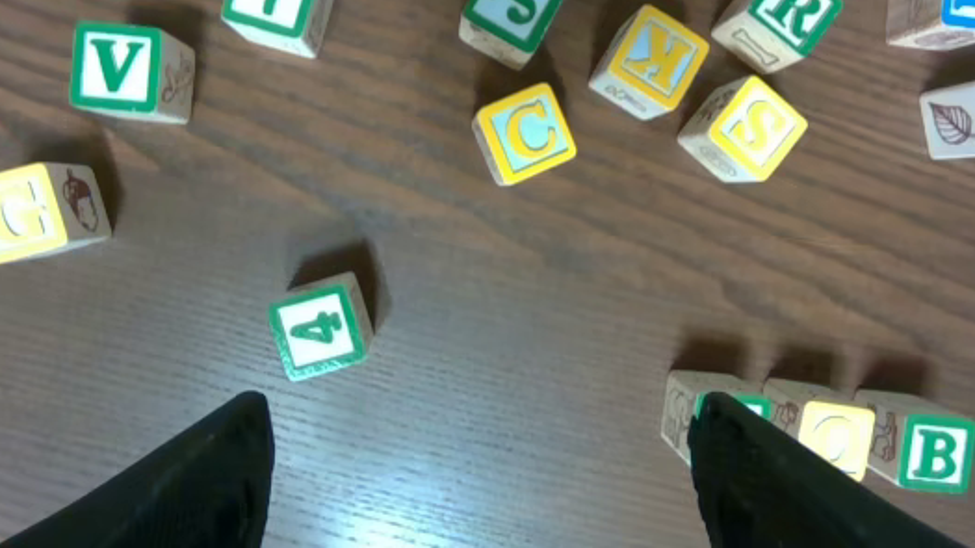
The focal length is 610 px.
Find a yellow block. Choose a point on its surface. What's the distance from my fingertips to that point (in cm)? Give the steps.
Where the fingertips would meet: pixel (471, 428), depth: about 9.5 cm
Yellow block: pixel (10, 197), depth: about 20.9 cm
Ahead = object depth - fingertip depth = 20.9 - 9.5 = 11.4 cm
Right of the fingertips: about -16.3 cm
Down from the fingertips: about -4.0 cm
Distance = sqrt(ahead^2 + right^2 + down^2) = sqrt(11.4^2 + (-16.3)^2 + (-4.0)^2) = 20.3 cm
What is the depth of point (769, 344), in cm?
26.3
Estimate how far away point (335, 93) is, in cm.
24.7
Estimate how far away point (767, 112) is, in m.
0.23
